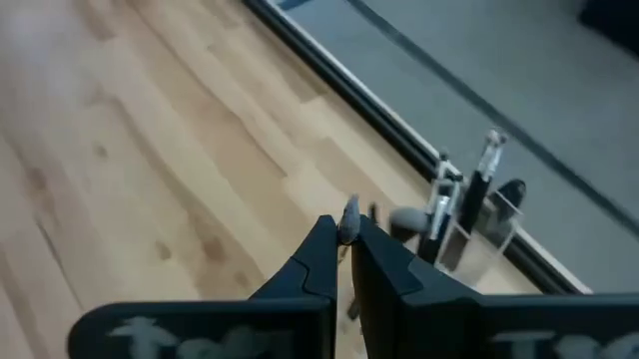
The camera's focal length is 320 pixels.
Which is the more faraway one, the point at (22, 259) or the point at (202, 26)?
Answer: the point at (202, 26)
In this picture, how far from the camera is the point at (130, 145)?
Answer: approx. 371 mm
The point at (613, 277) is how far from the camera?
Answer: approx. 1248 mm
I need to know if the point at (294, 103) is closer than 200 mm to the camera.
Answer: nope
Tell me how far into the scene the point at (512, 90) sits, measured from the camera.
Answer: approx. 1652 mm
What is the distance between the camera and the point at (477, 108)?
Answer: approx. 1576 mm
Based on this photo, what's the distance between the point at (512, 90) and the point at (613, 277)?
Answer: approx. 940 mm
